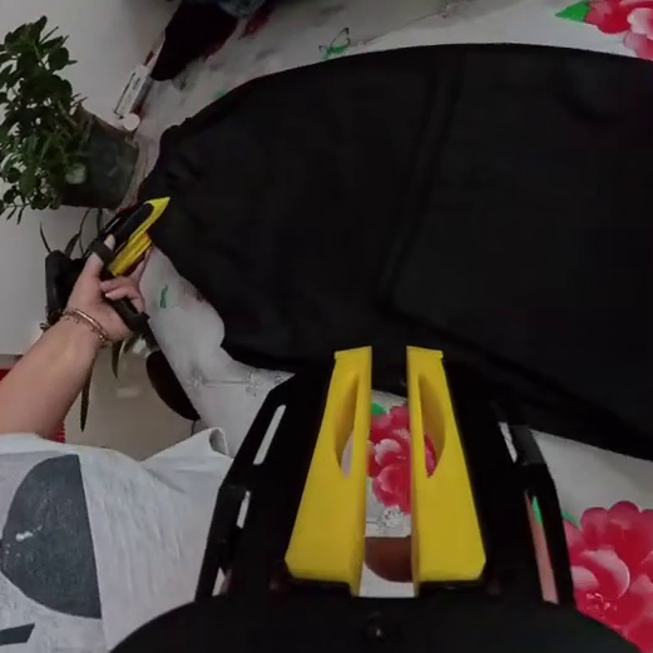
How far does the camera sit from the surface at (599, 529)? In centimetres, please. Roughly is fine. Just the number. 14
So how far away from us is the surface at (549, 310) in this picture? In centimetres, please. Roughly is fine. Just the number. 18
Looking at this photo, would you say the surface at (585, 484) is nearer to the camera than the surface at (362, 233)? Yes or no? yes
